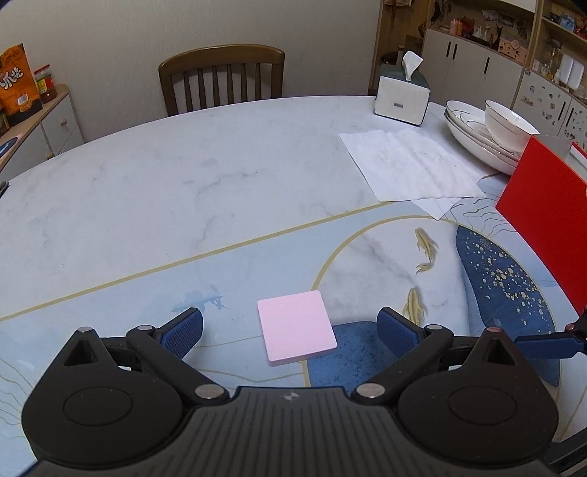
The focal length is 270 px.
[request] which is deeper the marble table seen at (x=146, y=183) or the surface at (x=117, y=262)
Reply in plain English.
[reply] Of the marble table seen at (x=146, y=183) and the surface at (x=117, y=262), the camera is farther from the marble table seen at (x=146, y=183).
[request] Guess how far the surface at (x=321, y=310) is from the lens. Reply in plain English.
[reply] The distance from the camera to the surface at (x=321, y=310) comes out to 17 centimetres.
[request] In terms of distance to the camera, which is greater: the surface at (x=378, y=23) or the surface at (x=478, y=105)? Reply in plain English.
[reply] As for the surface at (x=378, y=23) and the surface at (x=478, y=105), the farther away is the surface at (x=478, y=105).
[request] How distant is the marble table seen at (x=146, y=183) from the surface at (x=117, y=262)? Reply in plain English.
[reply] distance from the surface at (x=117, y=262) to the marble table seen at (x=146, y=183) is roughly 11 centimetres
[request] Find the depth of the surface at (x=389, y=196). Reply in plain English.
[reply] The distance between the lens and the surface at (x=389, y=196) is 26 centimetres.
[request] Give an estimate of the distance between the surface at (x=321, y=310) and the surface at (x=314, y=82). Reply in plain English.
[reply] From the surface at (x=321, y=310) to the surface at (x=314, y=82) it is 115 centimetres.
[request] What's the distance to the surface at (x=226, y=46) from the camera position? Reply in plain English.
[reply] By my estimate, the surface at (x=226, y=46) is 76 centimetres from the camera.
[request] What's the z-distance of the surface at (x=314, y=82) from the camera? Reply in plain English.
[reply] The surface at (x=314, y=82) lies at roughly 104 centimetres from the camera.
